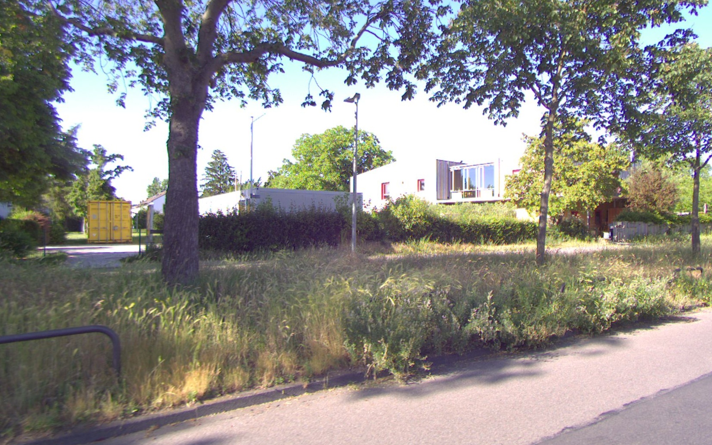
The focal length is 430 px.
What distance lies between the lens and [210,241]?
594 inches

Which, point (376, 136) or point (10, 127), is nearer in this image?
point (10, 127)

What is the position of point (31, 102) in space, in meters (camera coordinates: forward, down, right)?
(13.12, -3.52, -9.92)

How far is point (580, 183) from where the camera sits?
82.4ft

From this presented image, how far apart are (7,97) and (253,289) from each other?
10157 millimetres

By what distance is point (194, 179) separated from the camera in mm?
6620

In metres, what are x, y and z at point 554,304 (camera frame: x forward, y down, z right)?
(6.36, 1.18, 2.98)

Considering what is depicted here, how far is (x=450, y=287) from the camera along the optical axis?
6524 millimetres

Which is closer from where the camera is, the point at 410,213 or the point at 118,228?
the point at 410,213

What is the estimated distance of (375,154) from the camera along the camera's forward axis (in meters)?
63.5

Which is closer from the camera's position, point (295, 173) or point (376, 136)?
point (295, 173)

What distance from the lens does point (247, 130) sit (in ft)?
64.9

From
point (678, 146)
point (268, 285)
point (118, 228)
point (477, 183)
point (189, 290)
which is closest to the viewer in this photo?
point (189, 290)

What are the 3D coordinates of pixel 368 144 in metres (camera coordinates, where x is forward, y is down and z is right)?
(62.27, -11.04, 1.78)

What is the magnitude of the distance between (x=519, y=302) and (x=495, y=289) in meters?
0.41

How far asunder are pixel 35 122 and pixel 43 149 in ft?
4.22

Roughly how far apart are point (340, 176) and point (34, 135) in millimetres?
55376

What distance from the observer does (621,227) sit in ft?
98.3

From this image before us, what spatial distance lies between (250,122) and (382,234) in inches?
314

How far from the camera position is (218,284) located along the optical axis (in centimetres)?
616

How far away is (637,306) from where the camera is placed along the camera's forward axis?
7006mm

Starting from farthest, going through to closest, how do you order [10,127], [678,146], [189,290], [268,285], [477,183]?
1. [477,183]
2. [678,146]
3. [10,127]
4. [268,285]
5. [189,290]

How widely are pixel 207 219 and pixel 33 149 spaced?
5292 millimetres
